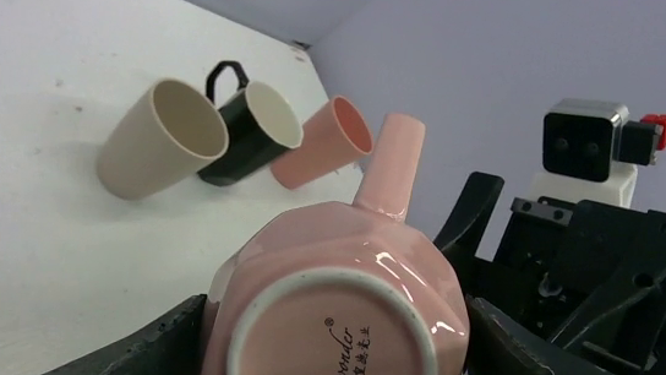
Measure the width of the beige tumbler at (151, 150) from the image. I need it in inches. Roughly 2.7 inches.
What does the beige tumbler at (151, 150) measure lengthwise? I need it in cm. Around 12.0 centimetres long.
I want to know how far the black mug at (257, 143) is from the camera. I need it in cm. 48.9 centimetres from the camera.
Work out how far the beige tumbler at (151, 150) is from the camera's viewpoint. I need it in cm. 38.3 centimetres, roughly.
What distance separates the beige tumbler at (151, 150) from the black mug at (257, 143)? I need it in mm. ~126 millimetres
